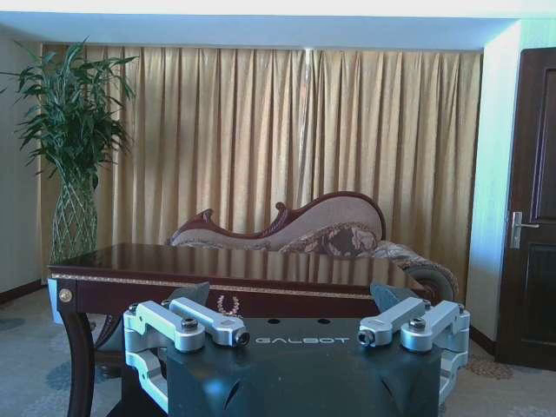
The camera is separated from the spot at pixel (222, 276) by 3.5 feet.
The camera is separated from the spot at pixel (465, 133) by 10.1 feet.
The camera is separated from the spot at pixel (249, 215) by 10.5 feet.
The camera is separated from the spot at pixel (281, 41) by 9.1 feet.
